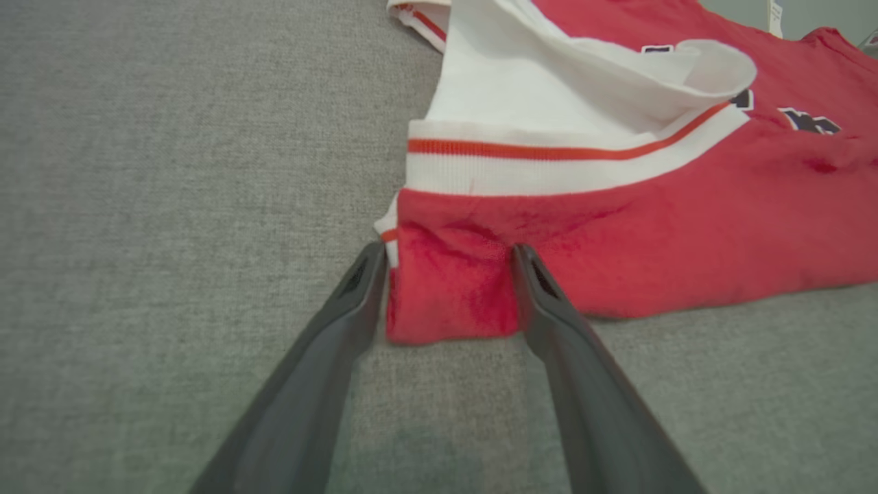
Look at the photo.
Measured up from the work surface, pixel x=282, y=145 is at 0.0 cm.
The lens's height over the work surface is 9.1 cm.
